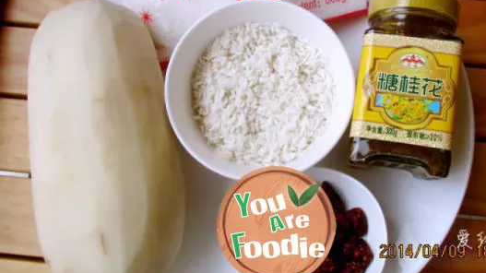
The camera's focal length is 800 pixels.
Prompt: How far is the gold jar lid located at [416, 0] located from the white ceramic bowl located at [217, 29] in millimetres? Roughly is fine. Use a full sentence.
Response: The distance separating the gold jar lid located at [416, 0] and the white ceramic bowl located at [217, 29] is roughly 123 mm.

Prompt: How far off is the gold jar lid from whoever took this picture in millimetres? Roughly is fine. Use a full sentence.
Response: The distance from the camera to the gold jar lid is 458 mm.

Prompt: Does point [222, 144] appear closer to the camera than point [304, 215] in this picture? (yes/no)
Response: No

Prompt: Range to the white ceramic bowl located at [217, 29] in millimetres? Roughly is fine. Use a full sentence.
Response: The white ceramic bowl located at [217, 29] lies at roughly 495 mm from the camera.

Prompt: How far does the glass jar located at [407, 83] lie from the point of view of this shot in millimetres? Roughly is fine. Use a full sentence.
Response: The estimated depth of the glass jar located at [407, 83] from the camera is 458 mm.

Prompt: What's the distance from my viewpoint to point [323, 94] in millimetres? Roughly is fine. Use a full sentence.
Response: Point [323, 94] appears at a camera distance of 492 mm.

